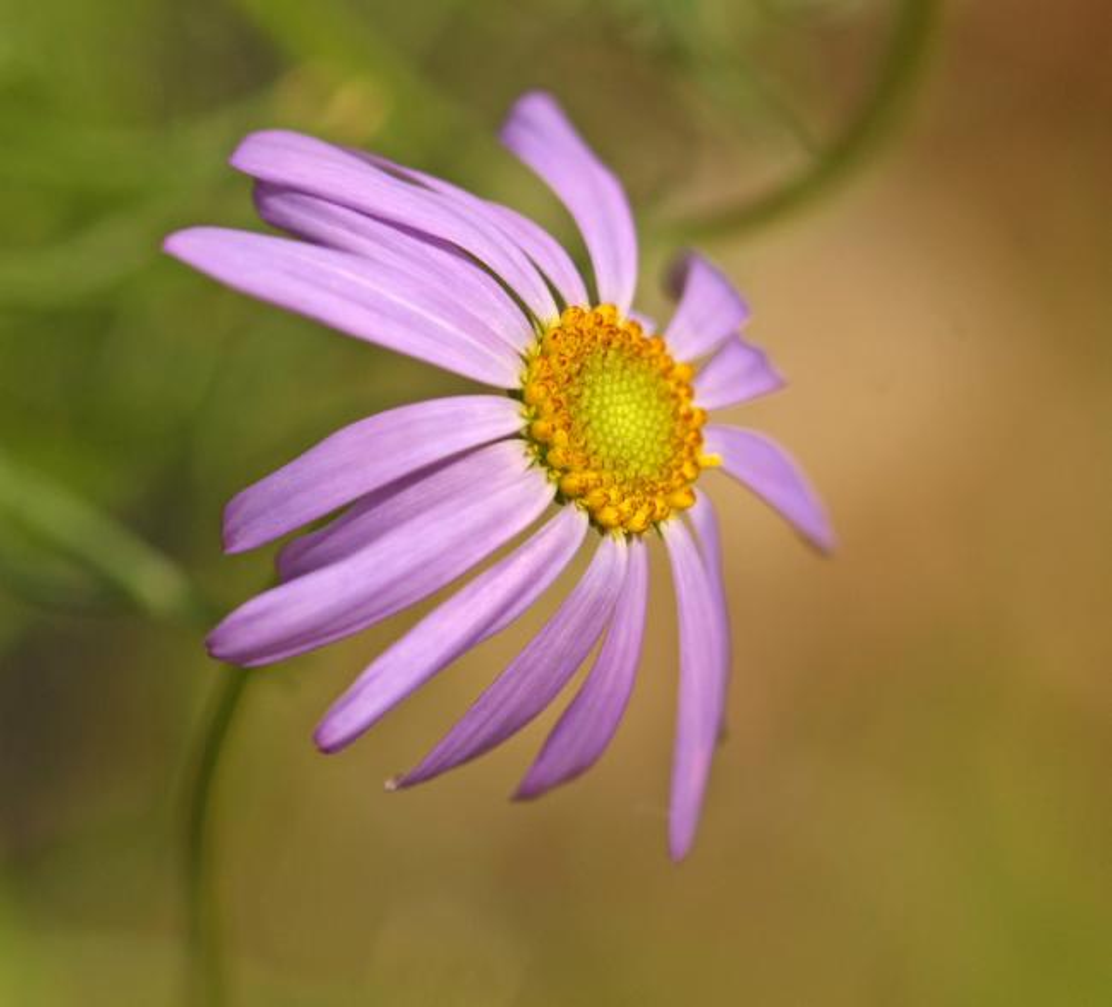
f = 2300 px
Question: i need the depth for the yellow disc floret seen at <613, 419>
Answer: From the viewpoint of this photo, the yellow disc floret seen at <613, 419> is 0.090 m away.

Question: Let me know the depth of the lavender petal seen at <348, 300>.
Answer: Seen from the camera, the lavender petal seen at <348, 300> lies at a depth of 0.079 m.

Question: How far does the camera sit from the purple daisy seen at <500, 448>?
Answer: From the lens, the purple daisy seen at <500, 448> is about 0.086 m away.

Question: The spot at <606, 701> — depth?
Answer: The spot at <606, 701> has a depth from the camera of 0.089 m.

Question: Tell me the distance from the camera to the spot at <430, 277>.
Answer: From where the picture was taken, the spot at <430, 277> is about 0.083 m away.

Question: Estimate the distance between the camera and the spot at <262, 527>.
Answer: The camera sees the spot at <262, 527> at a depth of 0.079 m.

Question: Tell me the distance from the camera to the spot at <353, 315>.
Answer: The camera is separated from the spot at <353, 315> by 0.079 m.

